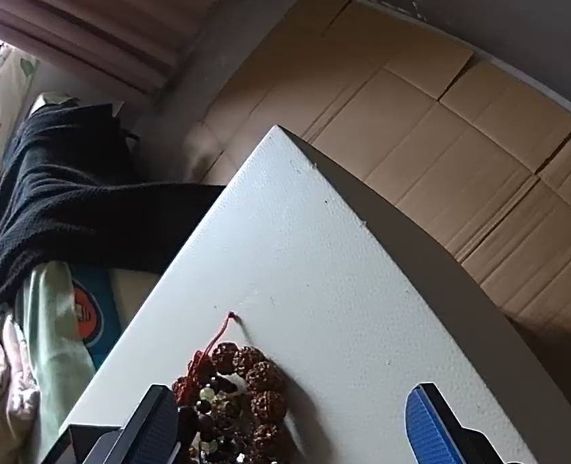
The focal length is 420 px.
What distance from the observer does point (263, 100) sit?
1.078 m

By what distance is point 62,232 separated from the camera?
0.702m

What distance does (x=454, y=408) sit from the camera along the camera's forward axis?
0.151m

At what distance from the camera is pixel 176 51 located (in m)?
1.439

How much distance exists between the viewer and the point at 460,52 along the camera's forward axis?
28.00 inches

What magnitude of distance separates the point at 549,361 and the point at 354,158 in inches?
20.37

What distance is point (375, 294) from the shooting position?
19.4cm

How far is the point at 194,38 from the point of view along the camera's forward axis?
1436 mm

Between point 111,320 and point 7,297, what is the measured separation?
219 mm

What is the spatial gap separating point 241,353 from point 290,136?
0.143m

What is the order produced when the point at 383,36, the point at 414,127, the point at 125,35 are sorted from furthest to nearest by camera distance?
the point at 125,35
the point at 383,36
the point at 414,127

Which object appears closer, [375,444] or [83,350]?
[375,444]

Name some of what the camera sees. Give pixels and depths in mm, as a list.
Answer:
- table [350, 294]: 204 mm

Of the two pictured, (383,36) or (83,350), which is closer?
(83,350)

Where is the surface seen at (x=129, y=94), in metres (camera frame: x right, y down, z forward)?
(-0.583, -0.530, 1.434)

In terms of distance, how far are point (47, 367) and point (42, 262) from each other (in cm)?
23.1

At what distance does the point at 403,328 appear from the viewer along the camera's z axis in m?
0.179

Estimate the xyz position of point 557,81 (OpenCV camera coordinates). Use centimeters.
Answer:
(42.3, -25.2, 52.5)
